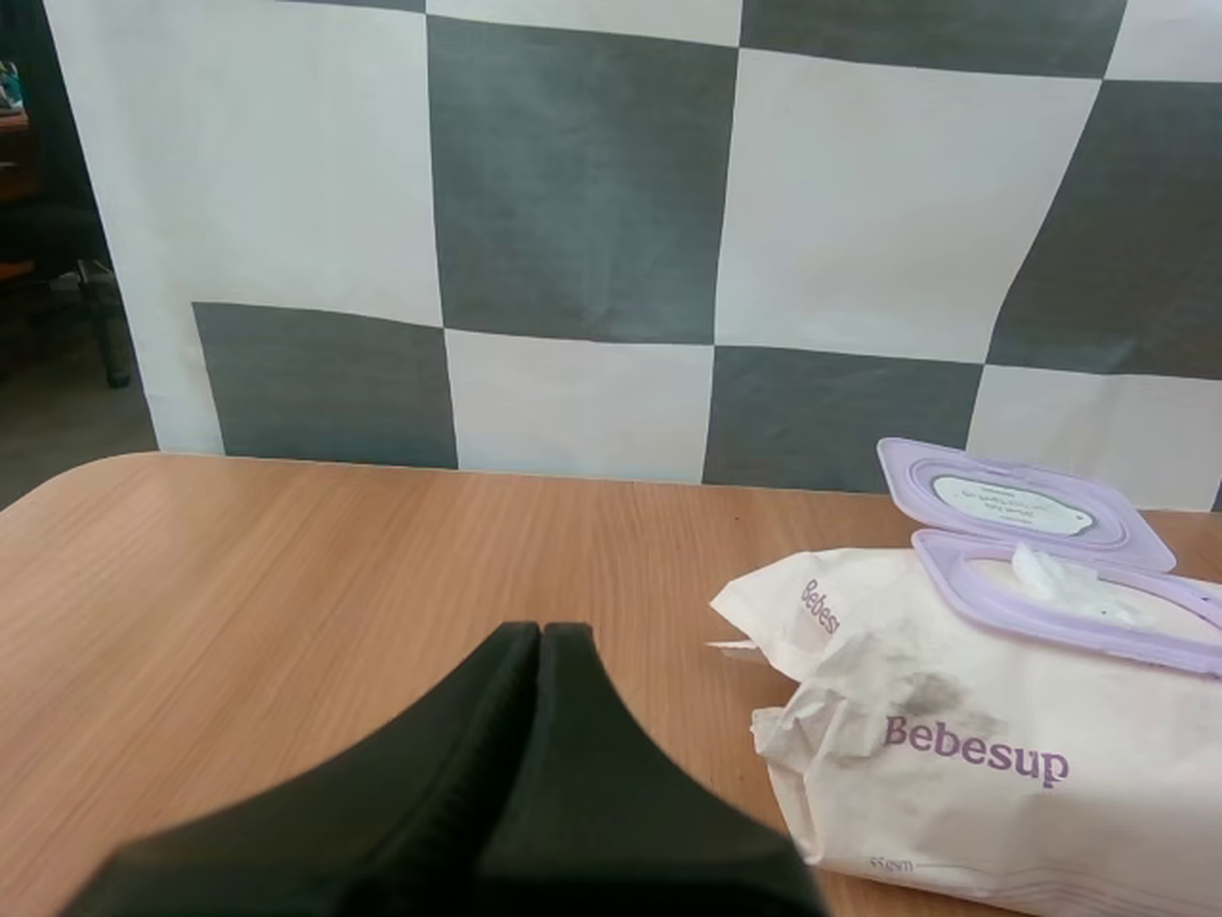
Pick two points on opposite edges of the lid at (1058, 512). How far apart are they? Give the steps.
Real size ≈ 10.4 cm
Endpoints: (884, 472), (1155, 535)
Size in the image = √((1155 - 884)² + (535 - 472)²) = 278 px
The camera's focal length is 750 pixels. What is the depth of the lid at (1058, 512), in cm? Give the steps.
Depth = focal length · real size / size in the image = 750 · 10.4 / 278 = 28.1 cm
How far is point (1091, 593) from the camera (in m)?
0.233
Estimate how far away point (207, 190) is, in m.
0.391
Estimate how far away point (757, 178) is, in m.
0.365
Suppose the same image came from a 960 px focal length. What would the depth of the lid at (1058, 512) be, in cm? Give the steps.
Depth = focal length · real size / size in the image = 960 · 10.4 / 278 = 35.9 cm
